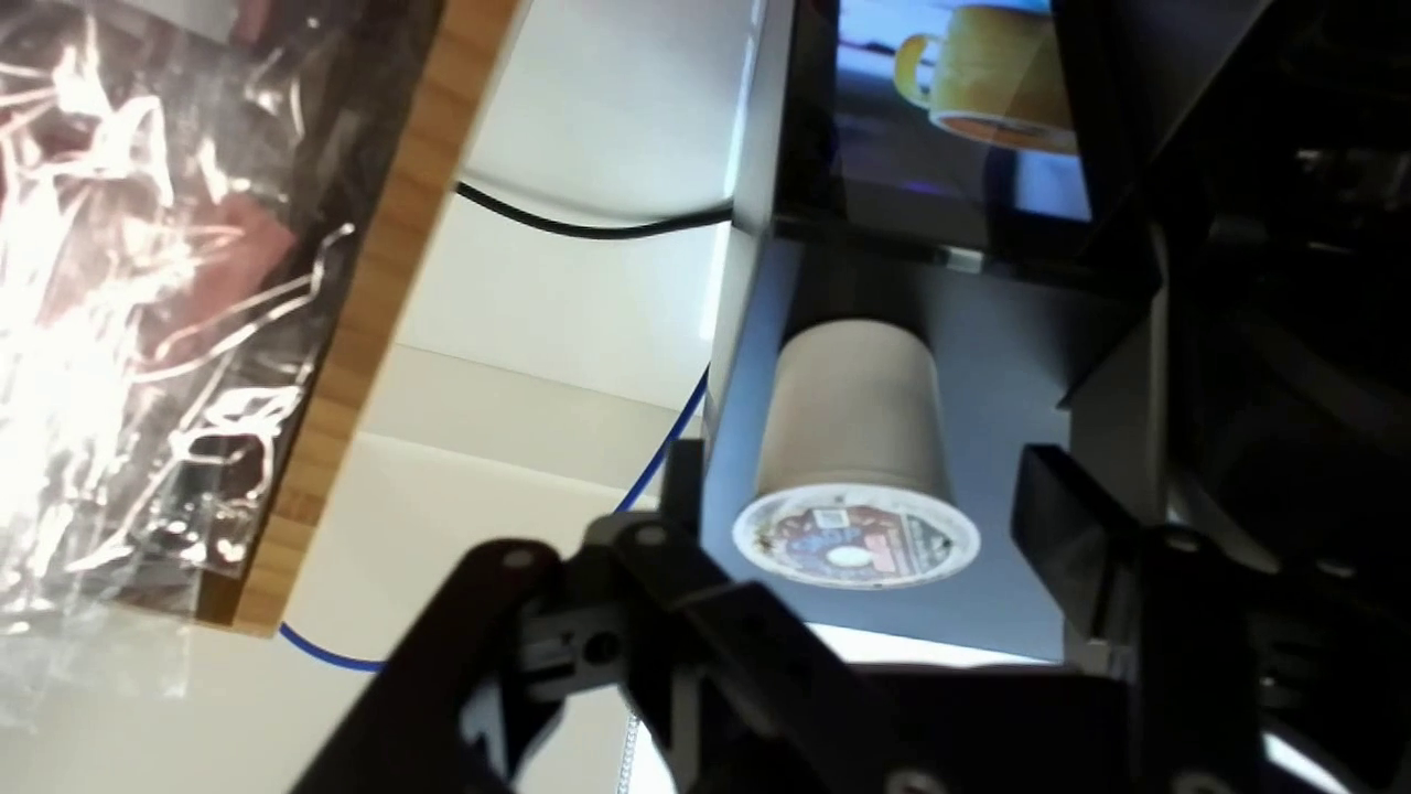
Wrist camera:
Give me the width of the white container seen at <854, 525>, please. I need it in centimeters. Leave out the unit. 4.0
